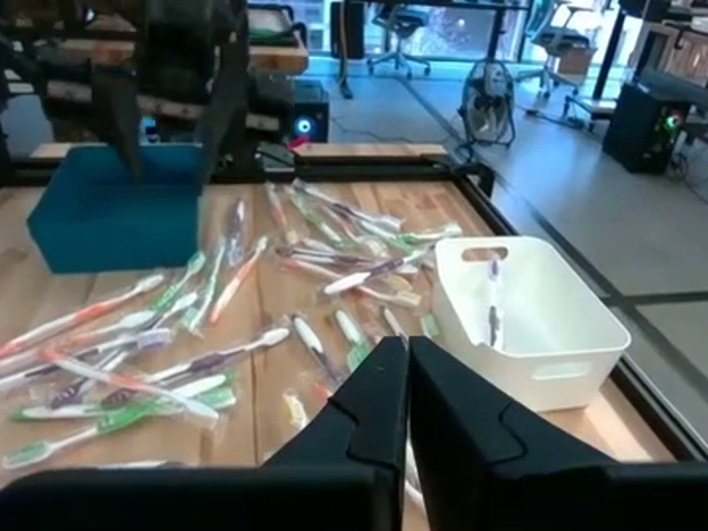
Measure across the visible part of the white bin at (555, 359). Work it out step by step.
Real span: about 20.8 cm
Edges: (436, 252), (605, 375)
Apparent span = sqrt((605 - 436)^2 + (375 - 252)^2) = 209 px
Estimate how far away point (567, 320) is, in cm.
53.7
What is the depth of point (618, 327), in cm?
46.3
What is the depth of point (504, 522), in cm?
5.5
